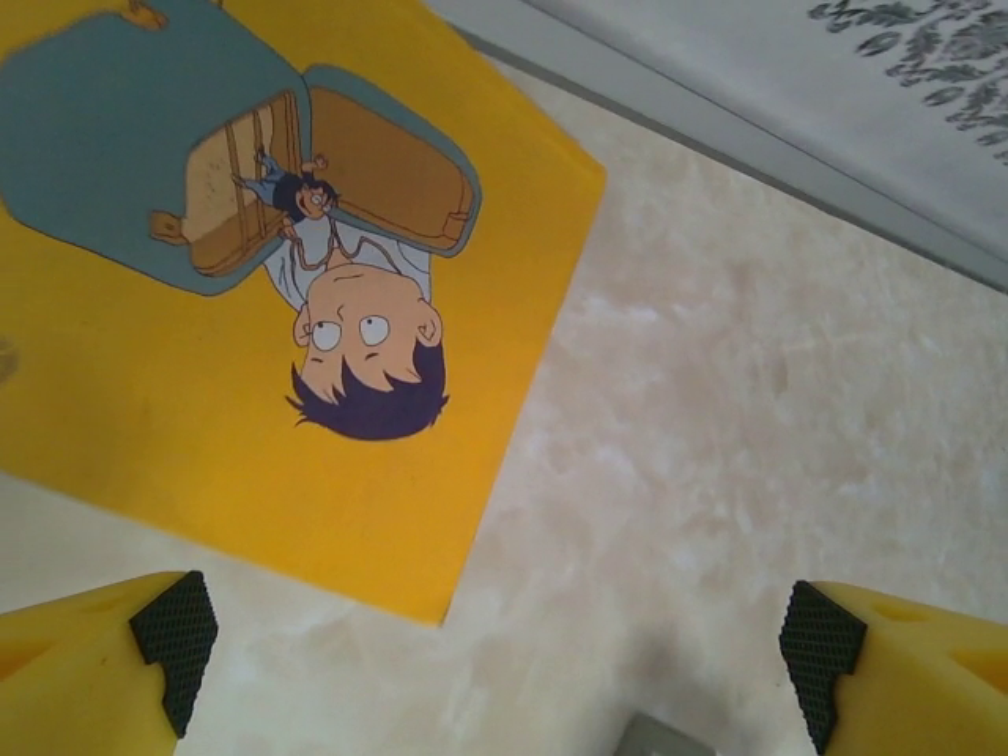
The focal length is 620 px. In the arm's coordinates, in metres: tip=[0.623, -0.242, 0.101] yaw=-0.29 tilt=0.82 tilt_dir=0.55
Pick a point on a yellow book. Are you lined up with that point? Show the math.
Yellow book: at (237, 394)
Spot straight below the gripper: (333, 553)
Error right in the picture ~ -0.025 m
Error up in the picture ~ 0.036 m
Picture right, in the arm's axes = (cos(yaw), sin(yaw)) = (cos(-0.29), sin(-0.29)) = (0.958, -0.286)
Picture up, in the arm's axes = (-sin(yaw), cos(yaw)) = (0.286, 0.958)
Move = error right * picture right + error up * picture up = -0.025 * (0.958, -0.286) + 0.036 * (0.286, 0.958) = (-0.014, 0.042) m
New position = tip + move = (0.623, -0.242) + (-0.014, 0.042) = (0.609, -0.200) m
Length of the move = sqrt((-0.014)**2 + 0.042**2) = 0.044 m
Lined up (within 0.02 m)? 0.044 >= 0.02, so no
